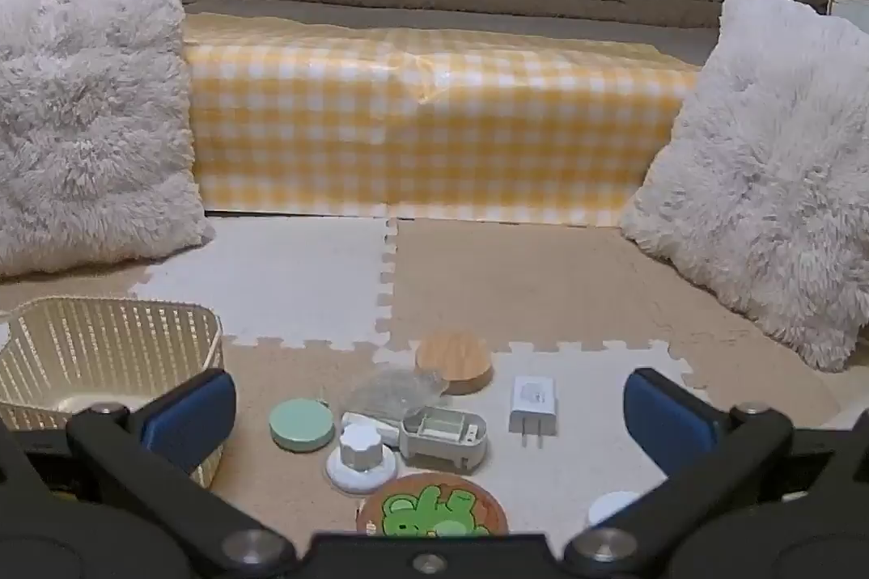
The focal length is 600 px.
(1) The tan round disc at pixel column 455, row 354 width? I need it in m. Digits only.
Solution: 0.066
(2) What's the 3D distance the grey fluffy cushion at pixel column 55, row 106 to the basket at pixel column 73, row 354? I need it in m. Digits only.
Solution: 0.304
(3) Can you tell how far the tan round disc at pixel column 455, row 354 is from the camera? I need it in m. Digits only.
Solution: 0.523
